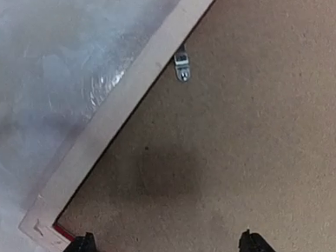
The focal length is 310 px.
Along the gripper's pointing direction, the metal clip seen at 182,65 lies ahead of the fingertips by 10.6 centimetres.
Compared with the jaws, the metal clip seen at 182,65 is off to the right.
